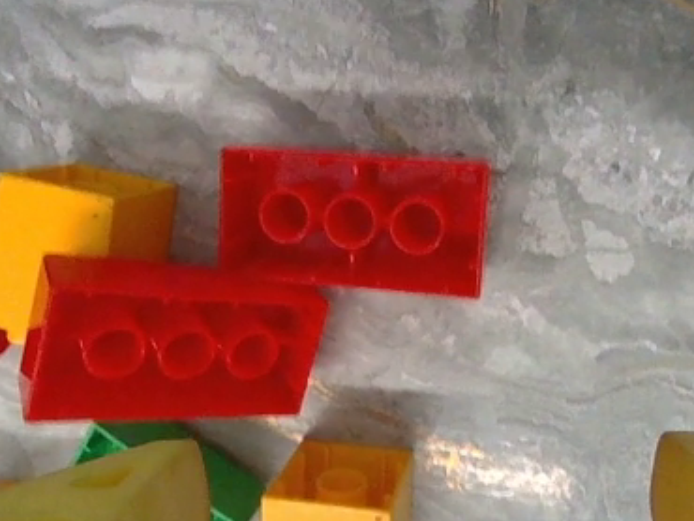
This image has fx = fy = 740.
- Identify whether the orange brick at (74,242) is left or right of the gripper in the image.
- left
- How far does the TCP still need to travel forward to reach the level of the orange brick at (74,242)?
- 82 mm
